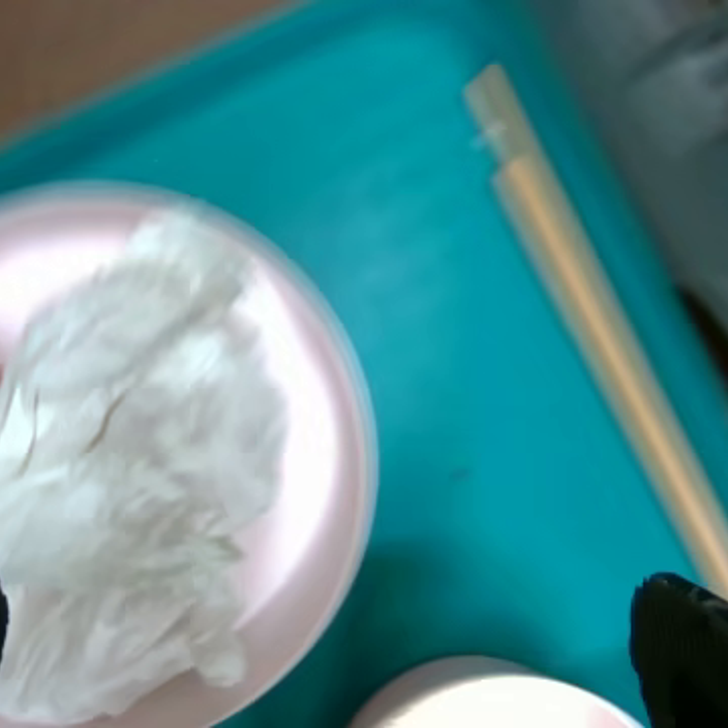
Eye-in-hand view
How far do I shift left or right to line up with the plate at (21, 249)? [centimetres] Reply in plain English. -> To line the gripper up with the plate at (21, 249), it needs to move 11.1 centimetres left.
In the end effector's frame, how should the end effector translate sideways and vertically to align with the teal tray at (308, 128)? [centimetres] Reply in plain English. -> The sideways and vertical offset from the gripper's axis to the teal tray at (308, 128) is 0.5 centimetres left and 4.2 centimetres up.
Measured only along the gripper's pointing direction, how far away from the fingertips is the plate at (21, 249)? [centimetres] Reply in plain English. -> Looking down the gripper's axis, the fingertips are behind the plate at (21, 249) by 16.5 centimetres.
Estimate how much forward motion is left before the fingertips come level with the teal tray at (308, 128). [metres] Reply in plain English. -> The forward offset of the teal tray at (308, 128) from the gripper's fingertips along the approach axis is 0.202 metres.
